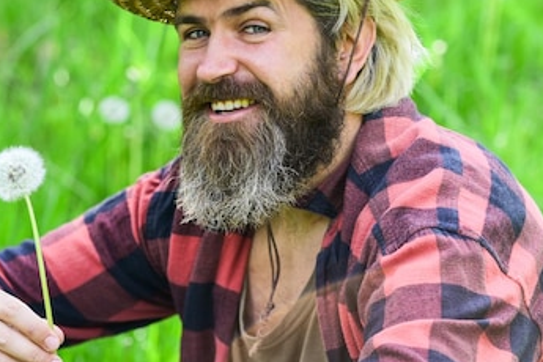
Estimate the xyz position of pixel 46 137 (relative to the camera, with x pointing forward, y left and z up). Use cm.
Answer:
(432, 81, 15)

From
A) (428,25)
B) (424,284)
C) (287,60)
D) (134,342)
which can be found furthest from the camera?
(428,25)

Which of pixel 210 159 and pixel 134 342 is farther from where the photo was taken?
pixel 134 342

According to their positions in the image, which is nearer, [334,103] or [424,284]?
[424,284]

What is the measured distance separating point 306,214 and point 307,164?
177mm

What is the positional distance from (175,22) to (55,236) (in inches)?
22.5

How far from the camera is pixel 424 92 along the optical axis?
477cm

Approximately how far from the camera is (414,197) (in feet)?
6.65

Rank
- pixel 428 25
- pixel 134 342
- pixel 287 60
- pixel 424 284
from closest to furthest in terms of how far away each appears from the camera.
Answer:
1. pixel 424 284
2. pixel 287 60
3. pixel 134 342
4. pixel 428 25

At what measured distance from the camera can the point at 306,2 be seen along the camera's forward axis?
2.34m

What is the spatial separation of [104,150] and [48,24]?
835mm

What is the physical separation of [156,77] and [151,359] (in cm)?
141

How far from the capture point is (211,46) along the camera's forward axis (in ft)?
7.67

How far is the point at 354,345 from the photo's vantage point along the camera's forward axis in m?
2.14

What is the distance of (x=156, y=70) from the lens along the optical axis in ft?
15.0

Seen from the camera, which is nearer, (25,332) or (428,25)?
(25,332)

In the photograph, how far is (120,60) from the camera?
4.37 m

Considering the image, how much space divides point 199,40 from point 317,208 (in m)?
0.42

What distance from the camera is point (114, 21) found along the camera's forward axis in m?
5.00

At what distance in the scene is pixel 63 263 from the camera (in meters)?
2.69

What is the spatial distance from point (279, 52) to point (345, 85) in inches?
6.0

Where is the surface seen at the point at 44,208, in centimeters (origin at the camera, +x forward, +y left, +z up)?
(380, 71, -9)

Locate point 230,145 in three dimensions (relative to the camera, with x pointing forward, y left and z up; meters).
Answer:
(2.34, 0.08, 0.07)
